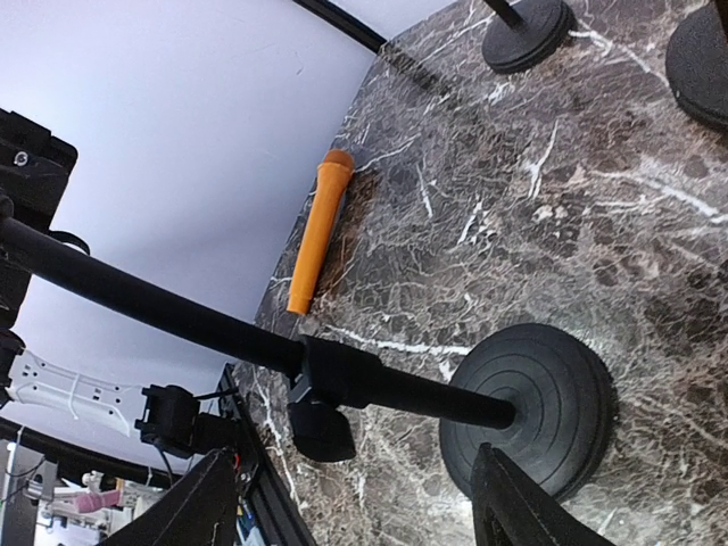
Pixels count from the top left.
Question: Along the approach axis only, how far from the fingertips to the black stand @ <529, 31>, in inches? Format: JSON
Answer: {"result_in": 11.9}

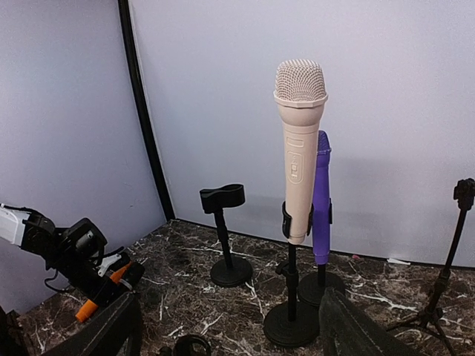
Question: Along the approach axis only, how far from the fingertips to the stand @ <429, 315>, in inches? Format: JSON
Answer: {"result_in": 4.2}

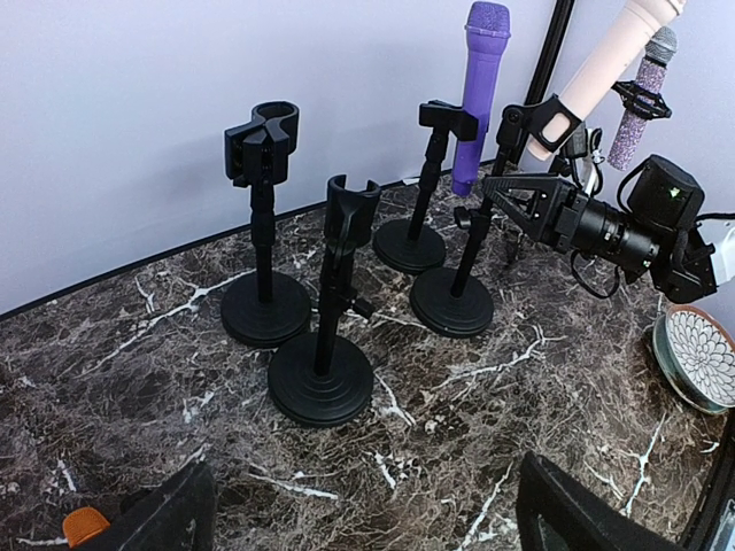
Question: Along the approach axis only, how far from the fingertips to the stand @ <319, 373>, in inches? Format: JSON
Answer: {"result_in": 9.9}

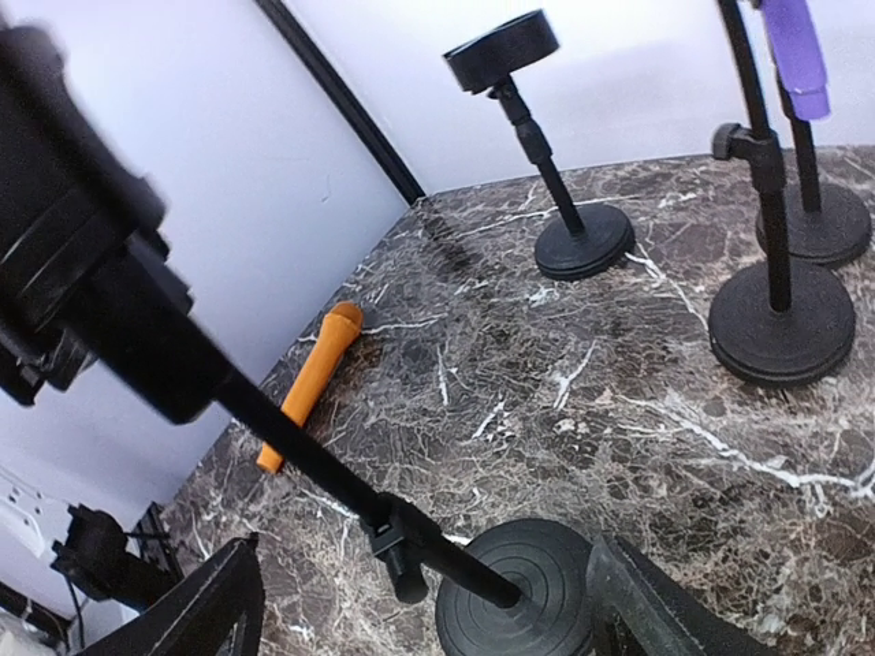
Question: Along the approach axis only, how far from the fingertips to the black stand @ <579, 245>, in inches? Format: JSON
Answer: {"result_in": 14.7}

